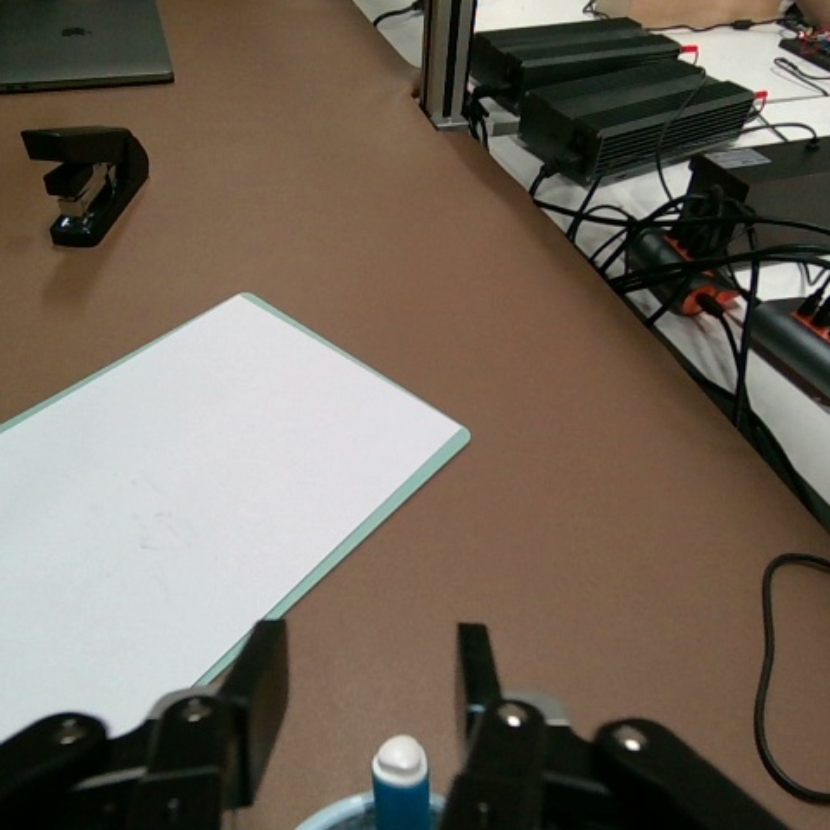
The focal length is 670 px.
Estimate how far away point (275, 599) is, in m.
0.340
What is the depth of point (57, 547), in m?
0.352
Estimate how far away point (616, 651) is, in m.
0.333
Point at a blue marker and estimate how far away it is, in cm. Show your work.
Location: (400, 784)
Opposite edges: (372, 785), (429, 781)
Apparent span = √((429 - 372)² + (785 - 781)²) = 57 px
Actual span ≈ 1.6 cm
Depth = focal length · actual span / apparent span = 670 · 1.6 / 57 = 18.8 cm
